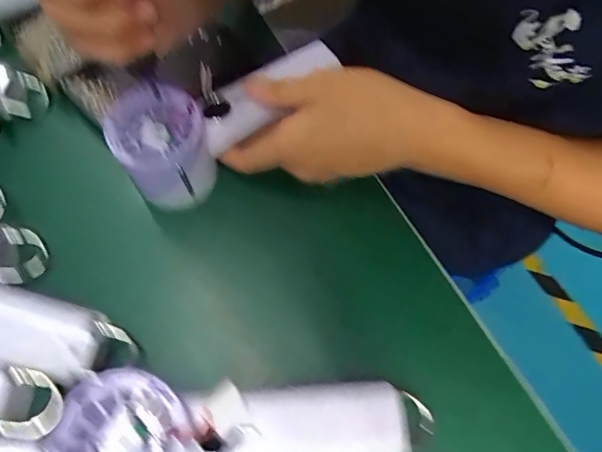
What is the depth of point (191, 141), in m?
0.32
